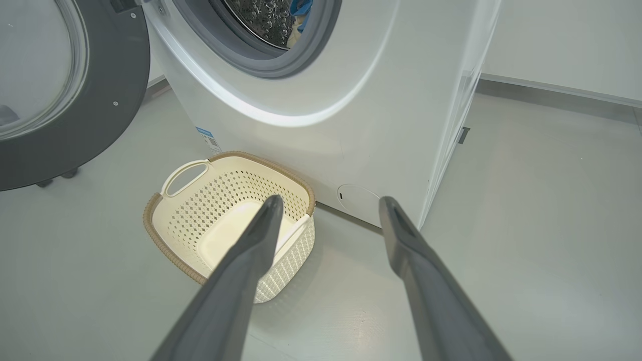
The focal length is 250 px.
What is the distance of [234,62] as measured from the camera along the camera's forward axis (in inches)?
16.22

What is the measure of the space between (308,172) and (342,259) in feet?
0.626

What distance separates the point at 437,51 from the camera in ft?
0.762

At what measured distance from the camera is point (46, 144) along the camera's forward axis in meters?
0.387

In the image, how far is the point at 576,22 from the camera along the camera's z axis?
57.0 cm

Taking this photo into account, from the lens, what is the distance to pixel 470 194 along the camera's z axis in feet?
1.856

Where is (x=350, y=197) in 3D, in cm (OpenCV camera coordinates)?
(6.4, 3.6, 48.2)

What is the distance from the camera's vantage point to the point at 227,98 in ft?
1.556

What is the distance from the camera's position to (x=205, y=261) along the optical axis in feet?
1.725

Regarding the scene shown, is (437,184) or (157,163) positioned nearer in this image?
(437,184)

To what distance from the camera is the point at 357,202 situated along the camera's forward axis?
1.576ft

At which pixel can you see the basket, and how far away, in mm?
(231, 220), 596 mm

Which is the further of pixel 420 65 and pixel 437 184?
pixel 437 184

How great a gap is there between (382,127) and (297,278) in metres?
0.334

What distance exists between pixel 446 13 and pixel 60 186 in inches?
44.77

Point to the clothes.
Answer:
[299,10]

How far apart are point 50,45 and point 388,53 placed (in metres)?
0.475

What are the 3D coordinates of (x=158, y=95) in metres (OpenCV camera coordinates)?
(-0.739, -0.391, 1.132)

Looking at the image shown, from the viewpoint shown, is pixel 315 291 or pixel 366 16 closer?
pixel 366 16
